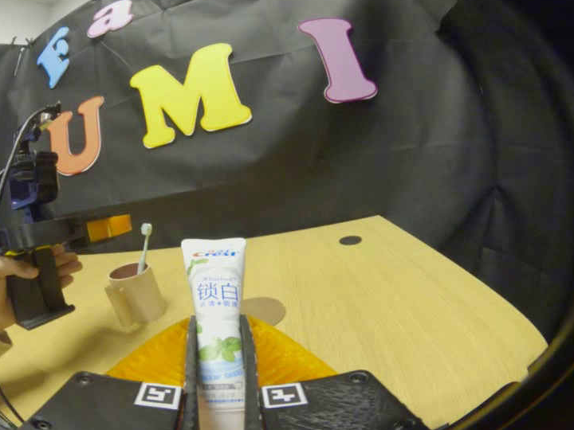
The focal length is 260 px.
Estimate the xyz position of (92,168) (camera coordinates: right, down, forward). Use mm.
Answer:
(-688, -191, 720)

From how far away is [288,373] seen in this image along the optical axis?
83 mm

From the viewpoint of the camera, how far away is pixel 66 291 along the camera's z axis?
42.1cm

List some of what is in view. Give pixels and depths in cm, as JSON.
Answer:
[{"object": "desktop", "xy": [413, 310], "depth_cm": 27.0}]

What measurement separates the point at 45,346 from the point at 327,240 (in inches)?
23.91

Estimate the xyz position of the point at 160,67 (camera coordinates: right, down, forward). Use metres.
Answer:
(-0.375, -0.548, 0.628)

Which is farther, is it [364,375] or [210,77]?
[210,77]

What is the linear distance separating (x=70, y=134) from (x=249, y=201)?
780mm

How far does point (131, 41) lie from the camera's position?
1.953ft

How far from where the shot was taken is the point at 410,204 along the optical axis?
690 mm

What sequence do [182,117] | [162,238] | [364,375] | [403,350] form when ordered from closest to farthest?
1. [364,375]
2. [403,350]
3. [182,117]
4. [162,238]

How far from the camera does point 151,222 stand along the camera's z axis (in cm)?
75.3

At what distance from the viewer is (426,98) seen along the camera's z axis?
584mm

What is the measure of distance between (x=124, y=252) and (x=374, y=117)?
95.2 centimetres

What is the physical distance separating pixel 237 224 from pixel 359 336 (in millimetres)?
572

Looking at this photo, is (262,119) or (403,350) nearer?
(403,350)

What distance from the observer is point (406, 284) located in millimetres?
332

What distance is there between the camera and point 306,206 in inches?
28.75
